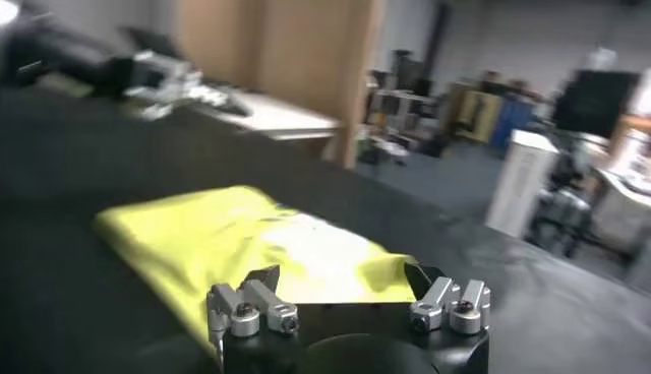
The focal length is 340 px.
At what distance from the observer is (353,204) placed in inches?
24.62

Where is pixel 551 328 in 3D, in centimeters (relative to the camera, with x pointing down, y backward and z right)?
(13.8, -33.7, 22.9)

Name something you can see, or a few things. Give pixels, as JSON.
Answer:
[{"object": "shirt", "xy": [245, 249]}]

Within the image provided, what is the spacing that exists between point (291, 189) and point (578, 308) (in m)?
0.493

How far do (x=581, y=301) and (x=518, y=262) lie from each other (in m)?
0.088

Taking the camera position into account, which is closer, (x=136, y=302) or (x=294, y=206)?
(x=136, y=302)

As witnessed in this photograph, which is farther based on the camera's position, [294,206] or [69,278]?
[294,206]

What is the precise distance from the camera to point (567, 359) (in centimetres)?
30.1

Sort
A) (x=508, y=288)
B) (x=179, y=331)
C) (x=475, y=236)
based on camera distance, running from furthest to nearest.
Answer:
(x=475, y=236) → (x=508, y=288) → (x=179, y=331)

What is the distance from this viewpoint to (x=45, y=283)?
1.188 feet

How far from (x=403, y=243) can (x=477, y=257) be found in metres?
0.103

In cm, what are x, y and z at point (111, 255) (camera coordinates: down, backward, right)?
(8.0, -42.1, -27.4)

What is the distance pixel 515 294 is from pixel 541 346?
3.27 inches

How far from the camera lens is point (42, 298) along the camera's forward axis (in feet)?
1.112

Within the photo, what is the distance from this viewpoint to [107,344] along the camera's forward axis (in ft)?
0.947

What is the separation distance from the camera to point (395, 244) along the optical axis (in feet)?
1.610

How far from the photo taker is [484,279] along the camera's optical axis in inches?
16.30

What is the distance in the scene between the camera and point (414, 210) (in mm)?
614
